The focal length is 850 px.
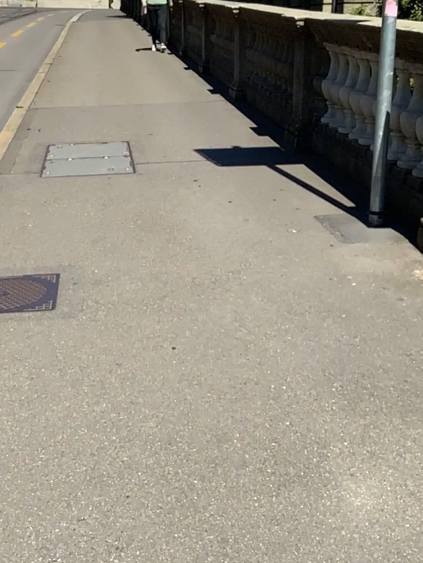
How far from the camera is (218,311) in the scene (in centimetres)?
365

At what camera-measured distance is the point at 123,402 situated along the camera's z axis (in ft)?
9.37

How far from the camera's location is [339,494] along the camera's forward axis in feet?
7.71

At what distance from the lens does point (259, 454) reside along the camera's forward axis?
254 cm

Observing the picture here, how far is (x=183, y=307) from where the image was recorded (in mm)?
3695

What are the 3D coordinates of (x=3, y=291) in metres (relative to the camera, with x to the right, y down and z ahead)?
(-0.94, 0.05, 3.81)

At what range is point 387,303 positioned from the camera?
3.74m

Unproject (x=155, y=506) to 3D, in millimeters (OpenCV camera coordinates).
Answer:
(-152, 608, 2302)

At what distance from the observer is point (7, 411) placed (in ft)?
9.20

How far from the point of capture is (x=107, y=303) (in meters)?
3.73

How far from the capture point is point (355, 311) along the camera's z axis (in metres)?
3.65
